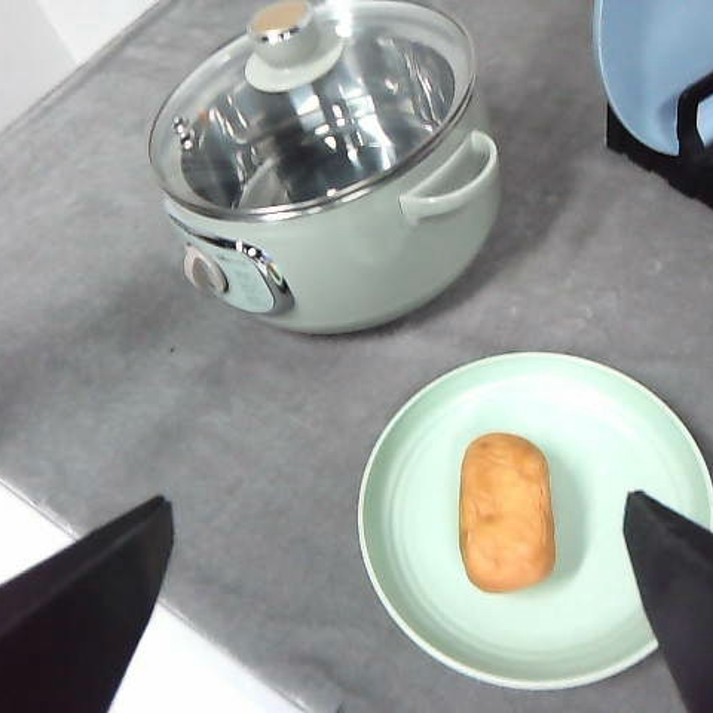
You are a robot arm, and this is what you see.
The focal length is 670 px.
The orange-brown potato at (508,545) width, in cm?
Somewhere near 4.9 cm.

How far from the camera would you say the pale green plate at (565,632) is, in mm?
About 358 mm.

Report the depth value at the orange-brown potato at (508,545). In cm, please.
It's roughly 34.7 cm from the lens.

